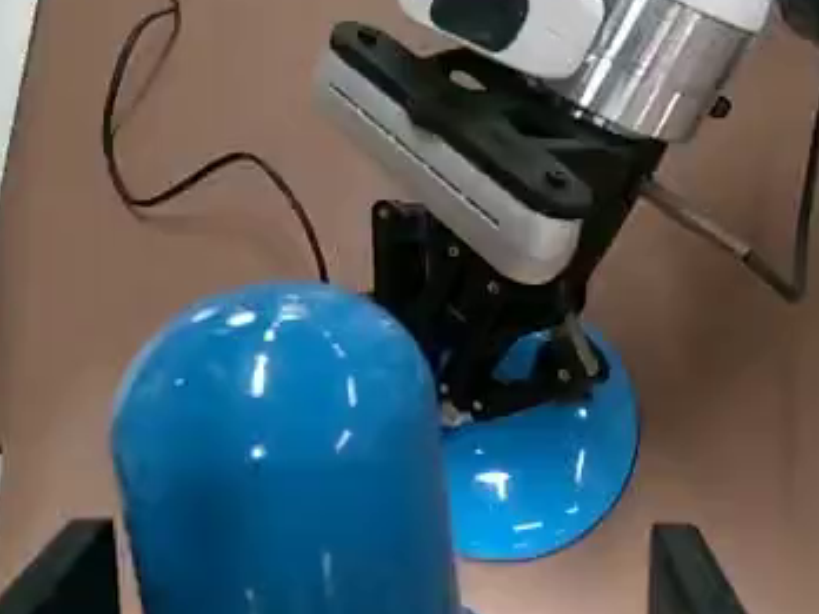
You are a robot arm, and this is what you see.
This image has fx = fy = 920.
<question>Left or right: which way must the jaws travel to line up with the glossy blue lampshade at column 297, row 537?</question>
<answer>Left.</answer>
